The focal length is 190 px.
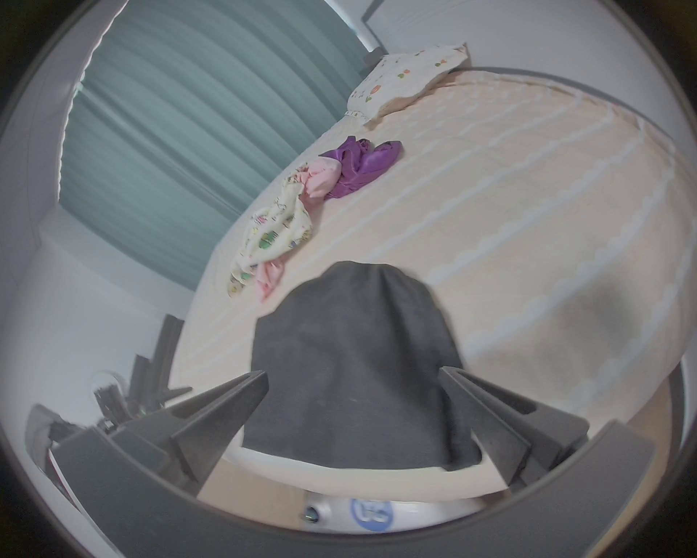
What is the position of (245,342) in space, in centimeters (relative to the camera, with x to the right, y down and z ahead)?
(-22.4, 13.6, 36.8)

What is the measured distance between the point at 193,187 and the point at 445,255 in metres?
2.046

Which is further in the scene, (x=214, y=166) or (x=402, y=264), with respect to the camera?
(x=214, y=166)

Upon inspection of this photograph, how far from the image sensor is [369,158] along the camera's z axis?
12.71 inches

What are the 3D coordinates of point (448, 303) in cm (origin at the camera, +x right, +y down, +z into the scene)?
(9.5, 2.2, 16.3)

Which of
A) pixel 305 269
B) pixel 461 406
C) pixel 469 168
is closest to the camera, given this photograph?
pixel 461 406

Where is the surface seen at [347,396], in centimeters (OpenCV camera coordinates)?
(0.0, 10.4, 15.1)

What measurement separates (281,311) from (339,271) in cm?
13.0

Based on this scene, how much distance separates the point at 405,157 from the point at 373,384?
0.378m

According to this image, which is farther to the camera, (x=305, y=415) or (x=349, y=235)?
(x=349, y=235)

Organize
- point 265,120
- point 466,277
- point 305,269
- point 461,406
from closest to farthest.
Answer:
1. point 461,406
2. point 466,277
3. point 305,269
4. point 265,120

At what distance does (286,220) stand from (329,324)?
0.287 meters

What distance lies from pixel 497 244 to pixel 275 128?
1649 mm

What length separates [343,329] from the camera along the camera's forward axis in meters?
0.184

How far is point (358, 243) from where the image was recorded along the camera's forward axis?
0.284m

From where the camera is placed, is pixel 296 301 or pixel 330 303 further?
pixel 296 301

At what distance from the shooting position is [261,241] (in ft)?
1.229

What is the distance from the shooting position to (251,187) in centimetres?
146.4

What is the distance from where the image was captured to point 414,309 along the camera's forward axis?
6.58 inches

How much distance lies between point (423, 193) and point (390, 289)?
0.534 feet

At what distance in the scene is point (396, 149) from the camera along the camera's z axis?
31.3 centimetres

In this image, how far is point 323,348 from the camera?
0.620 feet

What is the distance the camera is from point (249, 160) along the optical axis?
4.221ft
